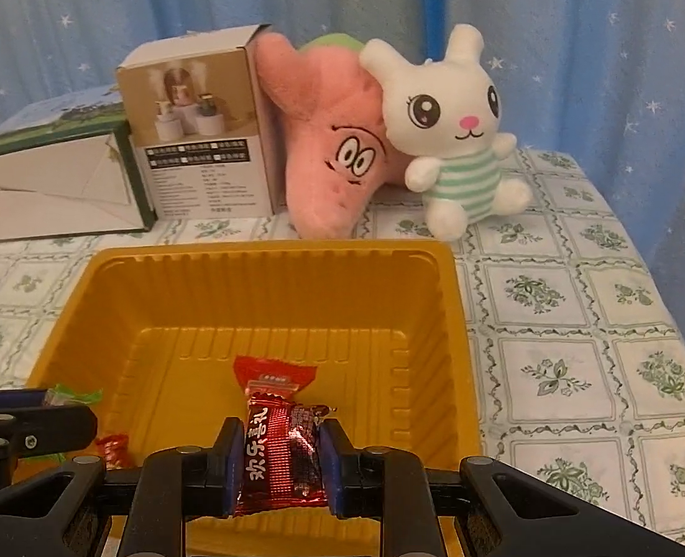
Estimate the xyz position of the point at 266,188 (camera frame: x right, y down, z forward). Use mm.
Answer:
(-75, -91, 461)

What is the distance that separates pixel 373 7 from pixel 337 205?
0.962ft

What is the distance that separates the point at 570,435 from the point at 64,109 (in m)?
0.633

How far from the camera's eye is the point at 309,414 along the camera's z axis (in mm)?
138

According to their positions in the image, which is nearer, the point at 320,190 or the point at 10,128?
the point at 320,190

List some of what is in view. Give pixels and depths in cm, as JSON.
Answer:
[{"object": "small red candy", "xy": [112, 446], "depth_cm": 25.9}, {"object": "dark red snack packet", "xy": [280, 464], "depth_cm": 12.6}, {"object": "red-wrapped snack", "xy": [275, 378], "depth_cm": 27.2}, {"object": "orange plastic tray", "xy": [455, 324], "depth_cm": 26.8}]

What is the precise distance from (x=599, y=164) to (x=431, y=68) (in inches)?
15.34

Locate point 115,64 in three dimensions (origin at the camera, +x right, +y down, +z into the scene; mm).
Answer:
(-393, -397, 704)

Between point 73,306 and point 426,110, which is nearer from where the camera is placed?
point 73,306

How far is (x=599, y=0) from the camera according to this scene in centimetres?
46.2

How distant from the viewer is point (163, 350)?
0.342 metres

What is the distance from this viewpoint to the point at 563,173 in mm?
533

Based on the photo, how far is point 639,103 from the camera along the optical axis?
0.533 m

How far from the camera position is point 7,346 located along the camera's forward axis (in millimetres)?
353

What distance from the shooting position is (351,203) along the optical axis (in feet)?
1.374

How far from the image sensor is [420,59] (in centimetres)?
54.6

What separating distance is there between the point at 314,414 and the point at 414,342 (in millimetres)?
190

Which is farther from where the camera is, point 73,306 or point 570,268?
point 570,268
